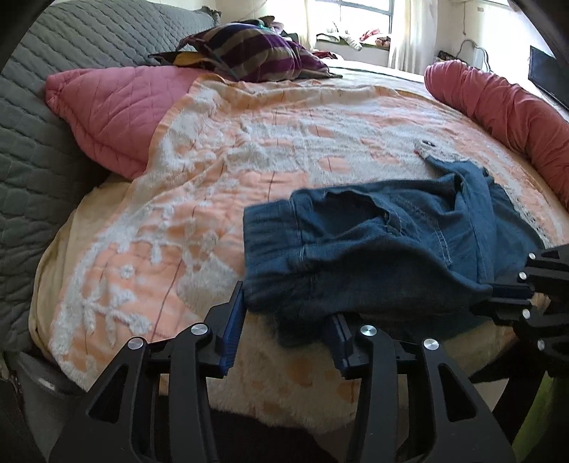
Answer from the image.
distance from the spot at pixel <277, 250> to the spot at pixel <313, 193> (m):
0.058
distance from the spot at pixel <313, 90> to the spot at pixel <303, 357> (m):
0.595
distance from the spot at pixel <115, 296> to the spot at pixel <409, 371> (m):
0.208
